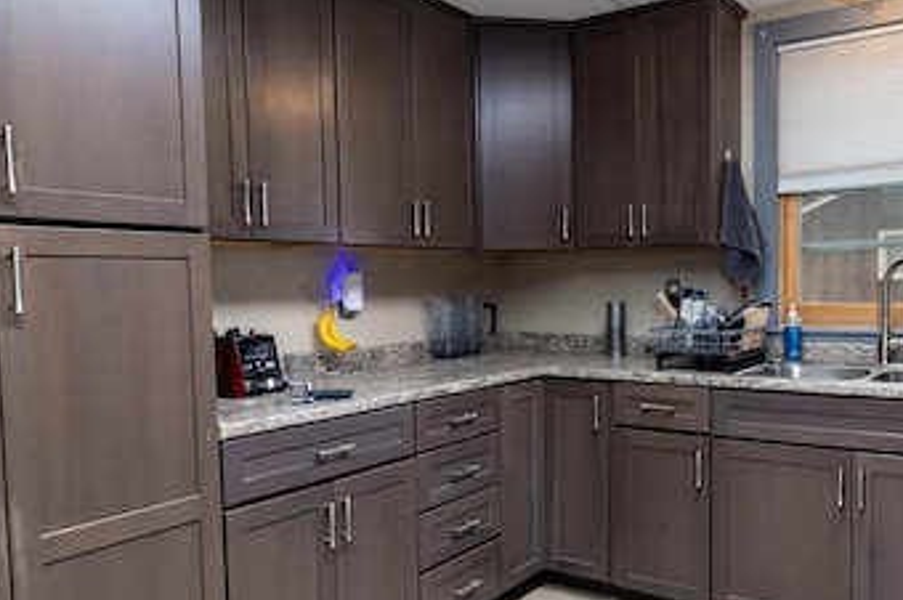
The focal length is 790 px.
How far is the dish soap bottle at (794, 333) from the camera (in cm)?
318.5
